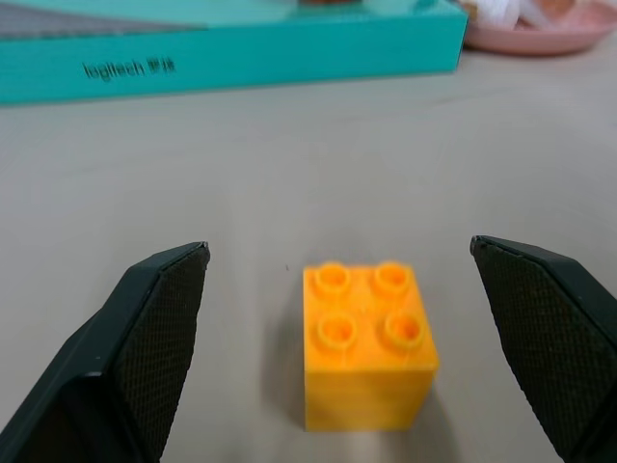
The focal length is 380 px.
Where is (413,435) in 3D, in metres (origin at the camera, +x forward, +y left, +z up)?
(0.112, -0.031, -0.060)

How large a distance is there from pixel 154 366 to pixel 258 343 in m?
0.072

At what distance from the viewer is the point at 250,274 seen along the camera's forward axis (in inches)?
6.32

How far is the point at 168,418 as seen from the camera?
0.231 feet

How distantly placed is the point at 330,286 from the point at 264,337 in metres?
0.039

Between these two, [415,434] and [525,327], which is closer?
[525,327]

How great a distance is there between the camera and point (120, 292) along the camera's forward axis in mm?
68

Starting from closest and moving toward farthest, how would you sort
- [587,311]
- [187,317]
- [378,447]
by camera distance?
[587,311] → [187,317] → [378,447]

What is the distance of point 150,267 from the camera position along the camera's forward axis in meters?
0.074

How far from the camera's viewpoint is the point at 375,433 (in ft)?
0.377

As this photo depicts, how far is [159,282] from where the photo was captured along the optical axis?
70 millimetres

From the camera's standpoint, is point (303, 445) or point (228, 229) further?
point (228, 229)

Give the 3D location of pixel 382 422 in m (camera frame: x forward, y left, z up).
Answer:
(0.113, -0.022, -0.057)

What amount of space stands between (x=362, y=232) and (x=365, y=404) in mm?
88

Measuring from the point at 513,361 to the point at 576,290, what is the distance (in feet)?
0.077

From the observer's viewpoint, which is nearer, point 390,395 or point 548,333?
point 548,333

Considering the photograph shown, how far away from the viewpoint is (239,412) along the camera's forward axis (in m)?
0.116

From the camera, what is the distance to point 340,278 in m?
0.117

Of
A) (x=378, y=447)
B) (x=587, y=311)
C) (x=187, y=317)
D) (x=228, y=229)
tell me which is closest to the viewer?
(x=587, y=311)

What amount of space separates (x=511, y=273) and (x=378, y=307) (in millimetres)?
38

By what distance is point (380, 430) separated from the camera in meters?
0.115

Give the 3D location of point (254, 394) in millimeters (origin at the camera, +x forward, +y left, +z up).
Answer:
(121, 17, -52)
